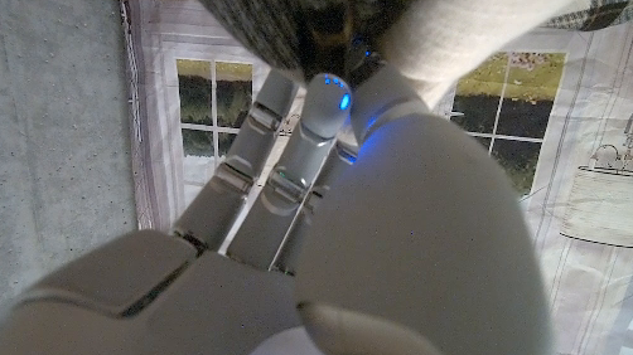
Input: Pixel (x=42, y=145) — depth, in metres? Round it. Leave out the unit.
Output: 0.53
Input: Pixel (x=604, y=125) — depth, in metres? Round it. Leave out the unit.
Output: 0.46
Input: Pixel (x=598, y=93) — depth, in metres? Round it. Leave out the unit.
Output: 0.46
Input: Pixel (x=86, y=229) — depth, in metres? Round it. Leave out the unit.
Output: 0.62
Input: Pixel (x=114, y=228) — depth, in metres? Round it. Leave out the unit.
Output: 0.69
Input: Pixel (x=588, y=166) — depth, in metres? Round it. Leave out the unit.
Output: 0.47
